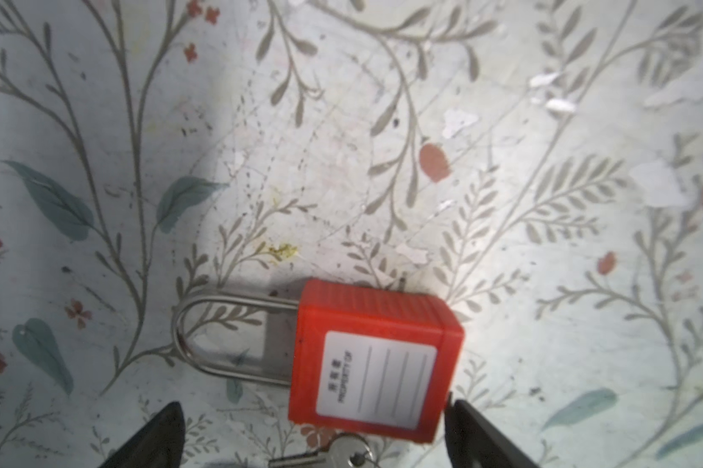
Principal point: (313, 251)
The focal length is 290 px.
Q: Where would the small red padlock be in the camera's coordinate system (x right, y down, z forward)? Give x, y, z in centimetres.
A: [1.7, 2.3, 7.8]
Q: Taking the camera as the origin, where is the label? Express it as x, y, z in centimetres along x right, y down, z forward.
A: [1.7, 3.1, 8.1]
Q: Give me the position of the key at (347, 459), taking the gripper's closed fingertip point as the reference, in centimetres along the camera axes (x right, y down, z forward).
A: [1.4, 2.7, 2.2]
